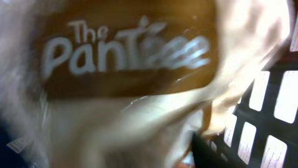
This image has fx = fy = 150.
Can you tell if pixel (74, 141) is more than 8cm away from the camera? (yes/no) yes
